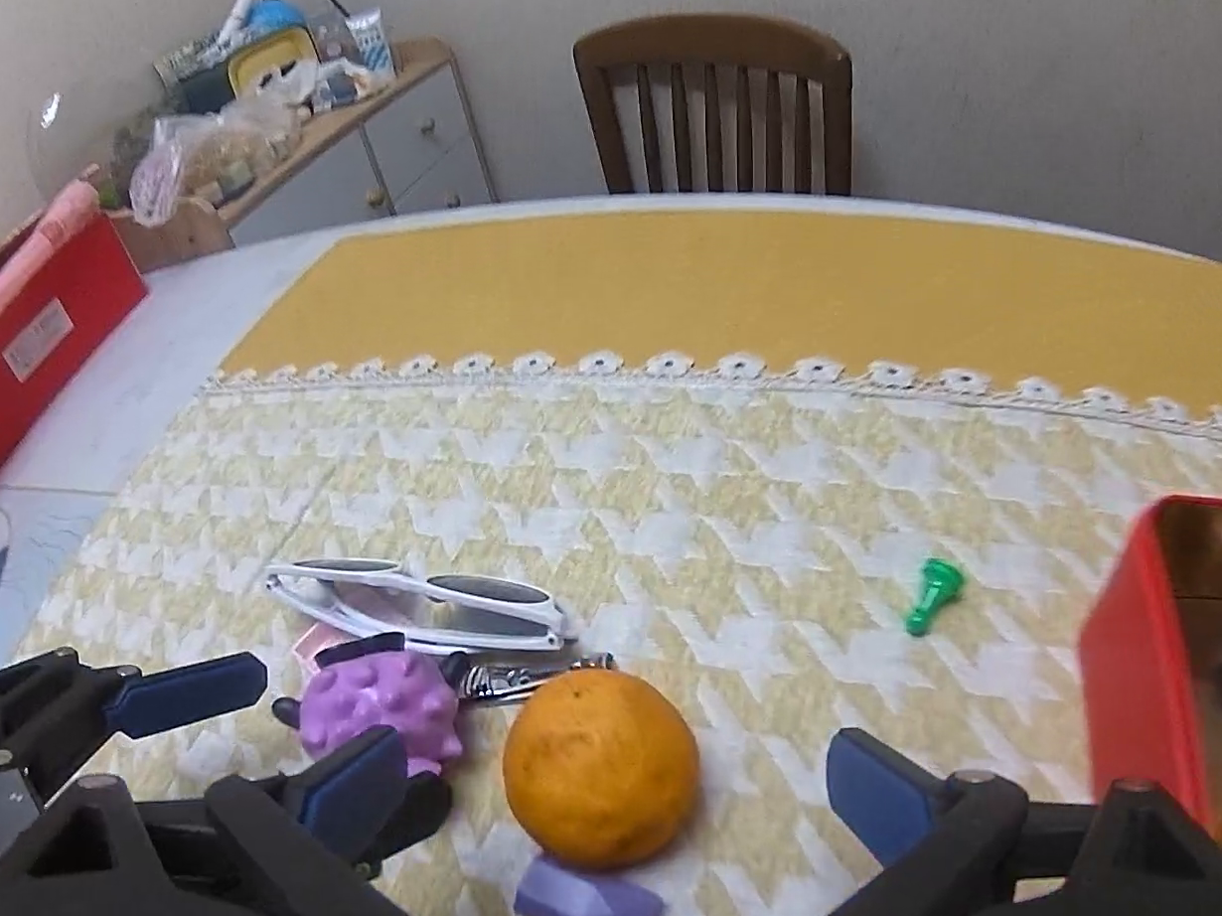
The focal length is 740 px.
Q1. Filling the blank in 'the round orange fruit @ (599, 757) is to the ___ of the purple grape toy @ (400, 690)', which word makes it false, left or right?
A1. left

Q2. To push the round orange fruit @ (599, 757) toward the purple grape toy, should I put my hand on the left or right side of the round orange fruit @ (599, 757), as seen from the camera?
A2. right

